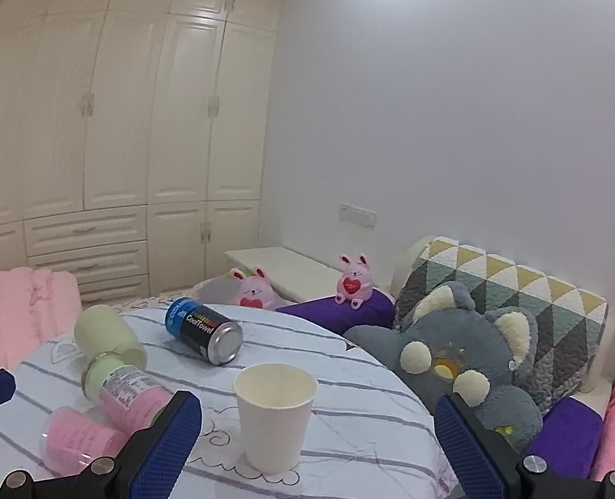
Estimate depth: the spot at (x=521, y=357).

0.693 m

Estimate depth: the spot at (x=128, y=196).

1.820 m

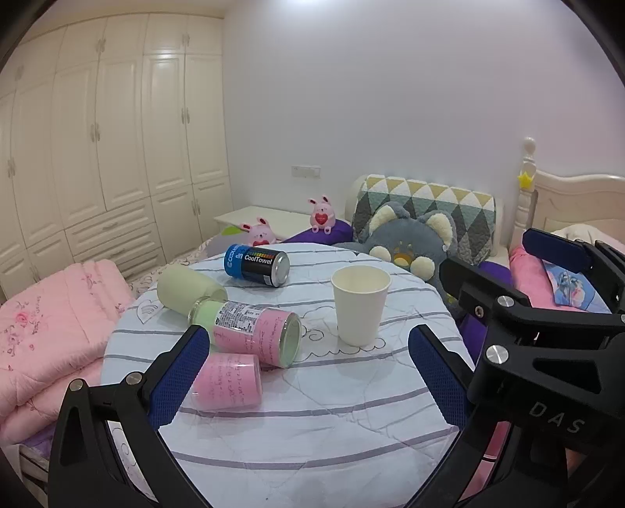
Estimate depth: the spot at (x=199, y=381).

0.189 m

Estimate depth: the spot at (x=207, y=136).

1.833 m

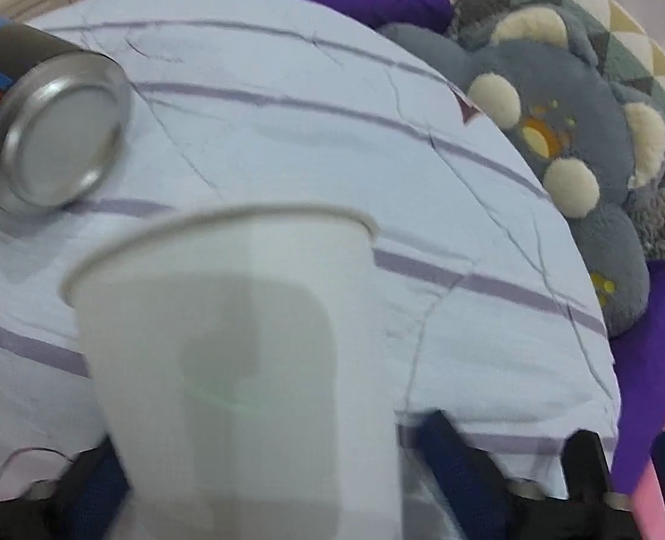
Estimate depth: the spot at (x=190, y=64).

0.153 m

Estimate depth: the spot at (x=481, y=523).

0.066 m

